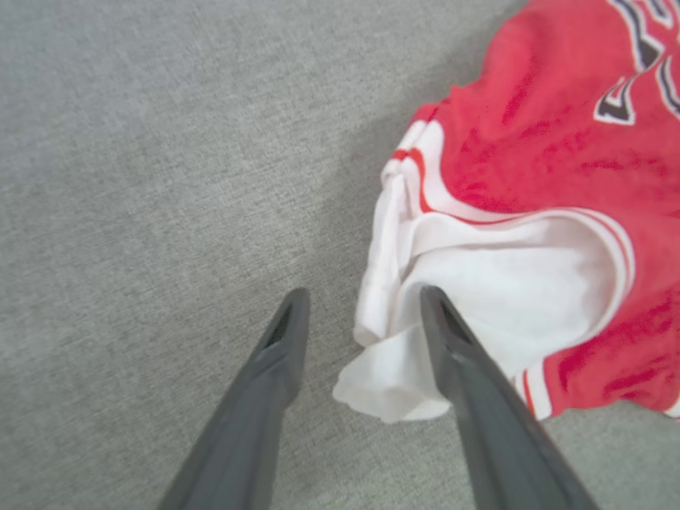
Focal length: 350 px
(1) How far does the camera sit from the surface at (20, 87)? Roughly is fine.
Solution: about 180 millimeters
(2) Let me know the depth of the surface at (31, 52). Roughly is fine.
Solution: about 187 millimeters
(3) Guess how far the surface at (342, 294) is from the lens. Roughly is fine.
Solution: about 152 millimeters
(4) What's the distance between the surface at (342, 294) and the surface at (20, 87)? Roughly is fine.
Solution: about 196 millimeters
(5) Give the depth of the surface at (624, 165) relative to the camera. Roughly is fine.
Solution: about 163 millimeters
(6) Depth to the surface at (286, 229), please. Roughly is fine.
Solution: about 160 millimeters
